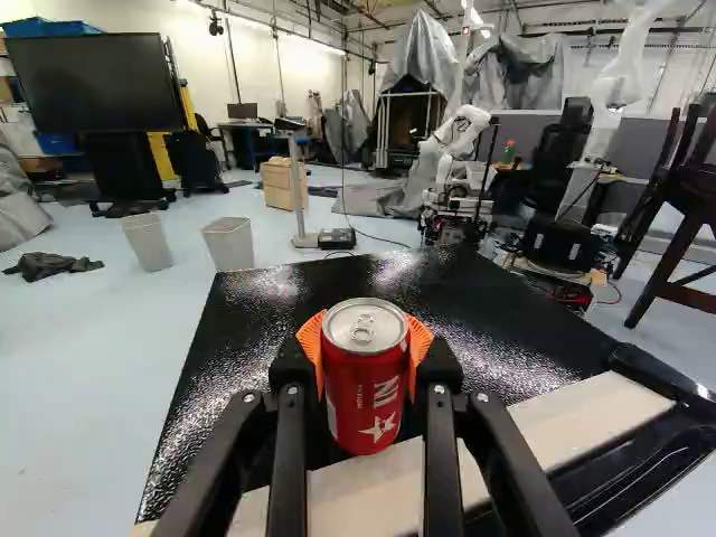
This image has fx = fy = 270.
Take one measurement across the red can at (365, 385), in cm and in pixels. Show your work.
Real size ≈ 11.1 cm
Endpoints: (365, 298), (365, 453)
Apparent size = 453 - 298 = 155 px
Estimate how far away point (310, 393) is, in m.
0.130
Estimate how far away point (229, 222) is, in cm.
203.7
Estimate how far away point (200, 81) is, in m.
5.415
